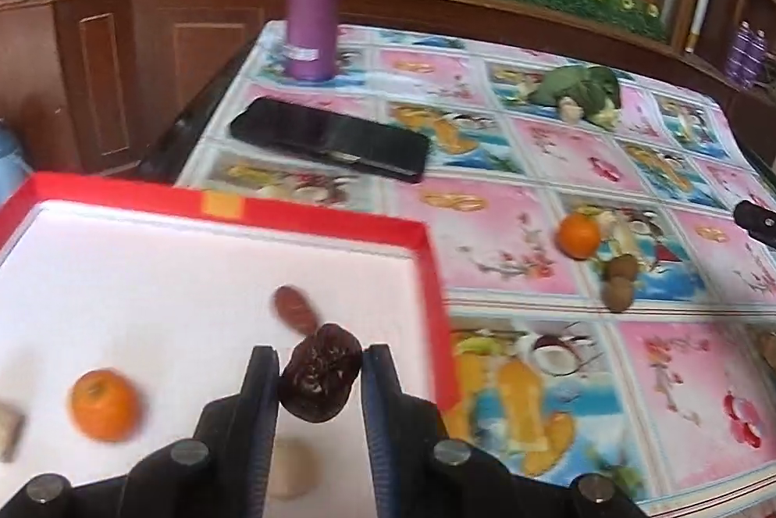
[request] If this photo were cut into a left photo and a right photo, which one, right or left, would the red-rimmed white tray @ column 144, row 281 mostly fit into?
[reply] left
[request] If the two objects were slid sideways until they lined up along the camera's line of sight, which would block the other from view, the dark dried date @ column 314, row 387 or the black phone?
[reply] the dark dried date
